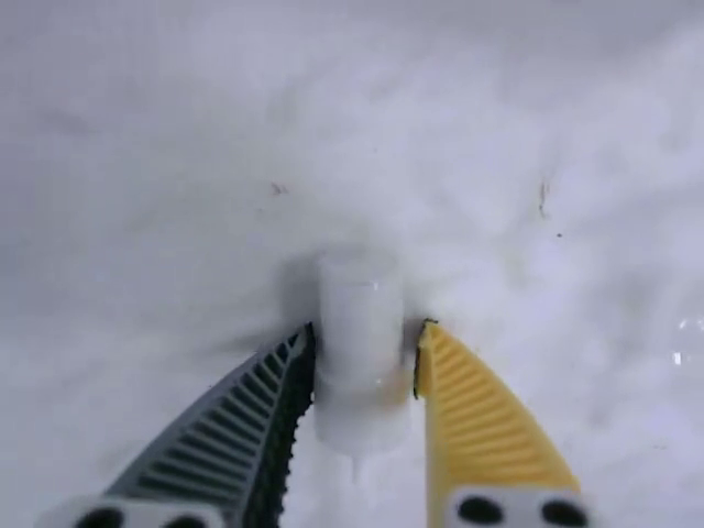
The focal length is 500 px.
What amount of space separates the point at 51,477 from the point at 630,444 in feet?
0.54

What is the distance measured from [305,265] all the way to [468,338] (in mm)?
48

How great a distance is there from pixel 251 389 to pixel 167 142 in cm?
5.7

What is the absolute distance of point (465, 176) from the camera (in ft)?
0.39

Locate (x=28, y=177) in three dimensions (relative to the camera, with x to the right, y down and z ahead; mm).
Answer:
(-71, -19, 108)

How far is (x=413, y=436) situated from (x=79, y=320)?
0.303ft

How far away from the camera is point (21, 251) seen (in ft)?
0.37

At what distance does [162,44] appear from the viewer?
10.4cm

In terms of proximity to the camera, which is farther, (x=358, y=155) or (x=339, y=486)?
(x=339, y=486)

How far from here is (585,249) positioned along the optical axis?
0.423 ft

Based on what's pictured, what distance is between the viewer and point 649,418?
0.486 ft

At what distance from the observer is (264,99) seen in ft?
0.36

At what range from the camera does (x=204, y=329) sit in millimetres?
124

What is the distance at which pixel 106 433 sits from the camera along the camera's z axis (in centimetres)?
12.9

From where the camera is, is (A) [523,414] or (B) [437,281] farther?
(B) [437,281]

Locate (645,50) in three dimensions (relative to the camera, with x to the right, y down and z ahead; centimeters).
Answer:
(6.8, -5.0, 11.5)

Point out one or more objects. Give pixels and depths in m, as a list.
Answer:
- counter (166, 132): 0.109 m

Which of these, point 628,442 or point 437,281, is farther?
point 628,442
